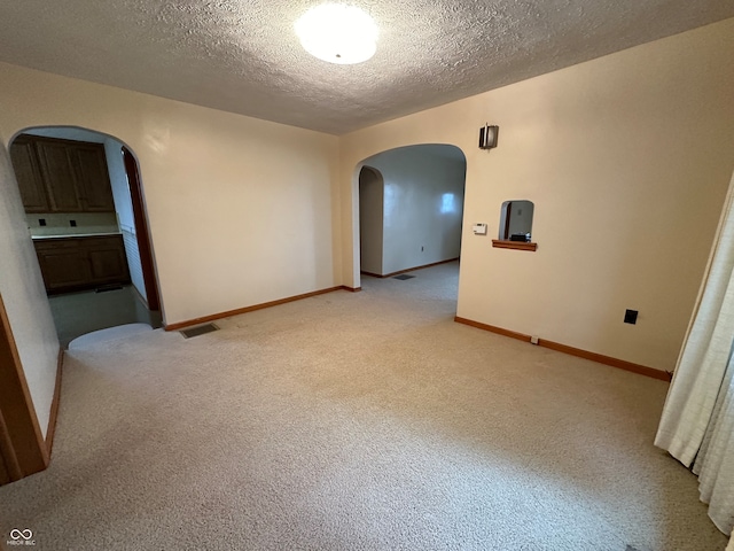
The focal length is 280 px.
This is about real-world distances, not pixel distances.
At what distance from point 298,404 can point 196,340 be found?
1.66 meters

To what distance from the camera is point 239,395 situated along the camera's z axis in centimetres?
210

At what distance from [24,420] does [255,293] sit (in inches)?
100

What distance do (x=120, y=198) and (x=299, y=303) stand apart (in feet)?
12.0

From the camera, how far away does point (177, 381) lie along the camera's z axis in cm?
227

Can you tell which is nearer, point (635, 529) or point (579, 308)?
point (635, 529)

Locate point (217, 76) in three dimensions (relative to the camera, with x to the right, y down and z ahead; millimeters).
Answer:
(-1274, -1694, 2412)

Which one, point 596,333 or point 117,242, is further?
point 117,242

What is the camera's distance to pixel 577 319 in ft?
8.59

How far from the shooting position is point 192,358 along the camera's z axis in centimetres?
262

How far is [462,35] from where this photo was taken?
1859 mm

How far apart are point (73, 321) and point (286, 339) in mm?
2953

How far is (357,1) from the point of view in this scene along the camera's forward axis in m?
1.56

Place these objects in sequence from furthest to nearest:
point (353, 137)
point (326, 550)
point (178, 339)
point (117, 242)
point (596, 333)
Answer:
1. point (117, 242)
2. point (353, 137)
3. point (178, 339)
4. point (596, 333)
5. point (326, 550)

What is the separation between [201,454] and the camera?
5.23 feet

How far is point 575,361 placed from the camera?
2.57 meters

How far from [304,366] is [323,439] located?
87 centimetres

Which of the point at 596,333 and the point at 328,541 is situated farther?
the point at 596,333

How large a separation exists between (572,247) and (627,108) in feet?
3.62

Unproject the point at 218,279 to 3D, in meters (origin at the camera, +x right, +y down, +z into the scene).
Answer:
(-1.86, 0.05, 3.55)

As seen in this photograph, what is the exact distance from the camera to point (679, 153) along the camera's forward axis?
6.66 feet

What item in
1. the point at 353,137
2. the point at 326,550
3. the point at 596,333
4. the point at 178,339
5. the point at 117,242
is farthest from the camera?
the point at 117,242

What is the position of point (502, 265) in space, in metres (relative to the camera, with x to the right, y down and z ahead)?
(1.45, -0.10, 3.03)
